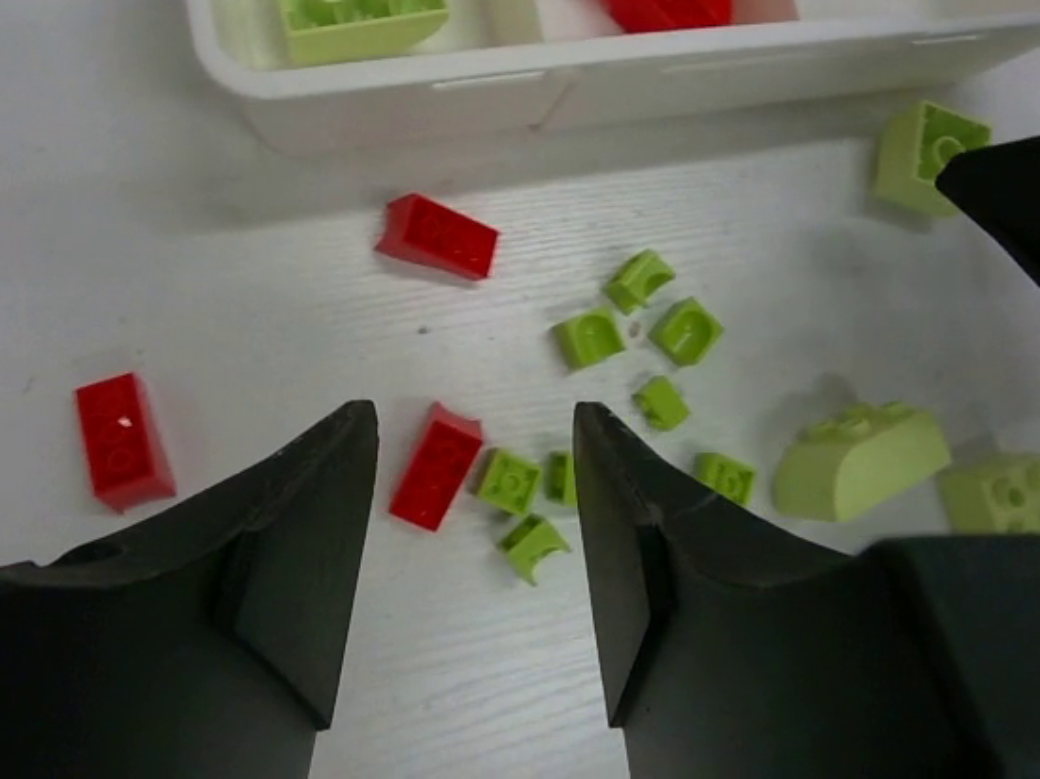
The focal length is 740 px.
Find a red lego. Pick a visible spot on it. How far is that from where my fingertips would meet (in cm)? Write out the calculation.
Where the fingertips would meet: at (485, 417), depth ≈ 14.9 cm
Red lego: at (125, 459), depth ≈ 19.0 cm
Forward = object depth − fingertip depth = 19.0 − 14.9 = 4.1 cm
Right of the fingertips ≈ -9.5 cm
Down from the fingertips ≈ 1.5 cm
Straight-line distance = √(forward² + right² + down²) = √(4.1² + (-9.5)² + 1.5²) = 10.5 cm
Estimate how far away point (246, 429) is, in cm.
21.3
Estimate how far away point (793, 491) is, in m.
0.244
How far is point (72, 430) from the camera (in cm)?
20.2
